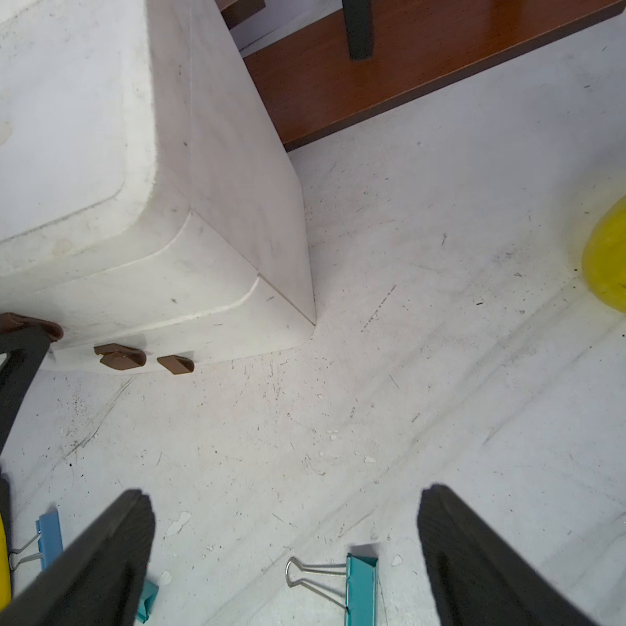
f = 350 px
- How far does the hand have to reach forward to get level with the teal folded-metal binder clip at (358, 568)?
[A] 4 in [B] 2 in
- A
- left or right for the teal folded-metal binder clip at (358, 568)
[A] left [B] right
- B
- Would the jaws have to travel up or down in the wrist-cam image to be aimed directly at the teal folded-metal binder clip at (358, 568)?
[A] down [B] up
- A
